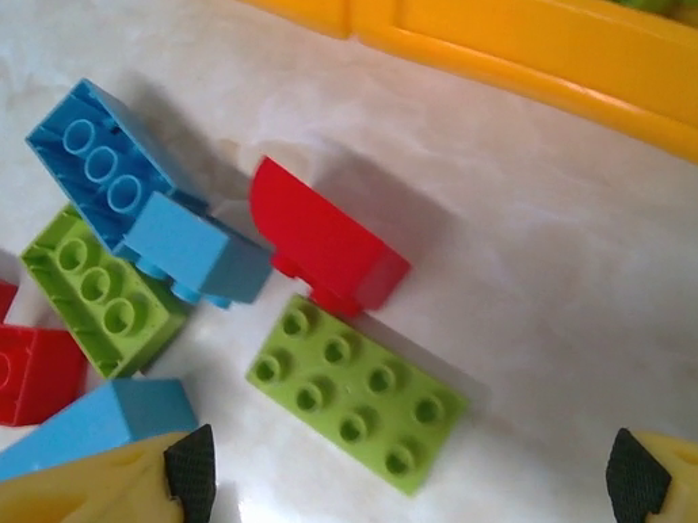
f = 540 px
In a left-right flipped copy of this picture, which side would the blue brick located at (137,191) be on relative to the red brick located at (328,243), left or right?
Right
If the blue brick located at (137,191) tows the flat lime green brick located at (357,392) behind it, which way is the pair heading in the image, left or right?
Left
